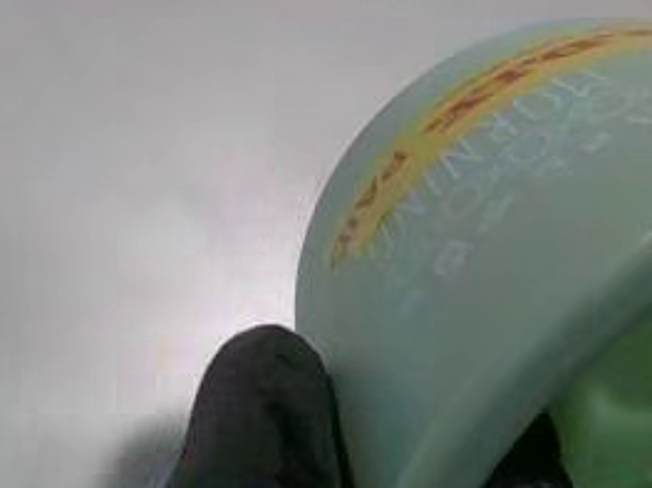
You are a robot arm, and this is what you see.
Estimate how far from the lens the spot at column 397, row 231 is. (Unit: cm)

9.2 cm

The spot at column 583, row 30 and the spot at column 50, row 355: which one is nearer to the camera?

the spot at column 583, row 30

Give the depth of the spot at column 18, row 276 relative to the camera. (Unit: cm)

18.3 cm

Based on this photo, what's the distance between the spot at column 365, row 182 and the spot at column 50, row 355 in cm?

9.4 cm

Could you estimate how far the spot at column 368, row 149 is from the camera in cm?

10.6 cm

Verify: the spot at column 60, row 45 has smaller depth from the camera than the spot at column 365, row 182. (yes/no)

no

